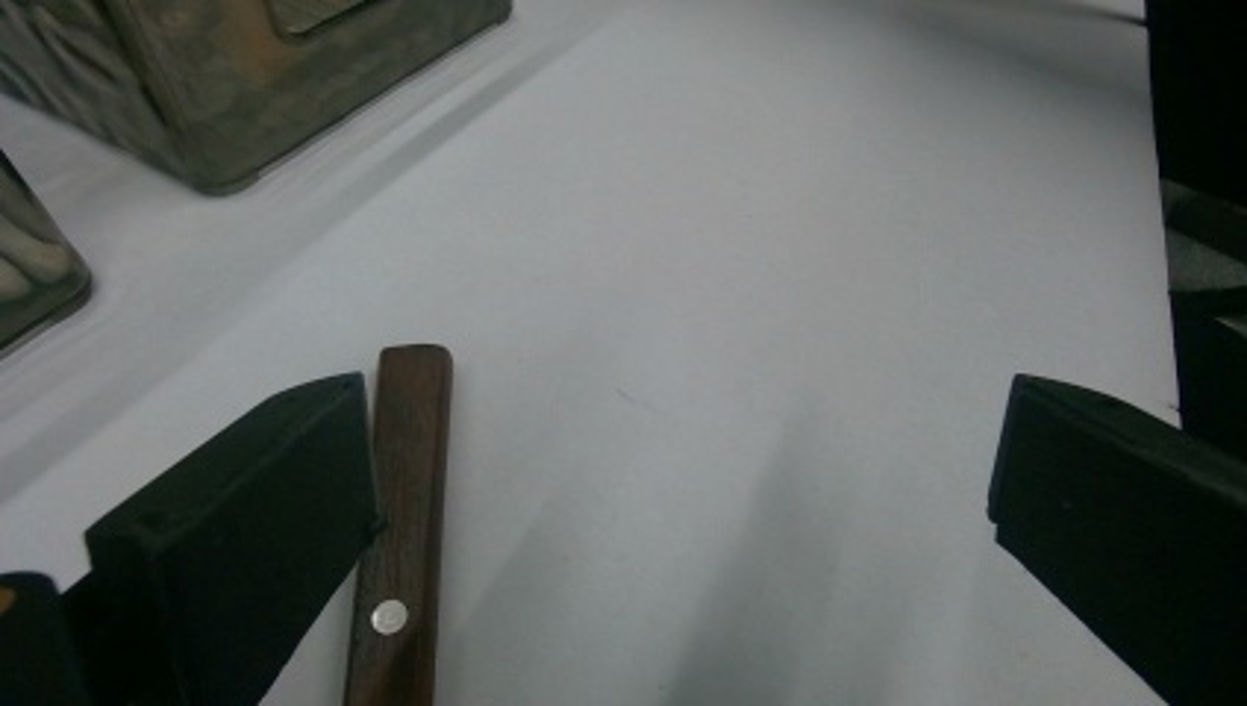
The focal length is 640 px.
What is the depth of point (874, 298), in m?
0.19
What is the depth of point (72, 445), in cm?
13.3
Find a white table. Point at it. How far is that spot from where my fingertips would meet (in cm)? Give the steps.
Where the fingertips would meet: pixel (678, 395), depth ≈ 11.4 cm
White table: pixel (766, 266), depth ≈ 18.9 cm
Ahead = object depth - fingertip depth = 18.9 - 11.4 = 7.5 cm
Right of the fingertips ≈ 3.3 cm
Down from the fingertips ≈ -3.3 cm
Distance = √(ahead² + right² + down²) = √(7.5² + 3.3² + (-3.3)²) = 8.8 cm
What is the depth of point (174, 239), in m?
0.17
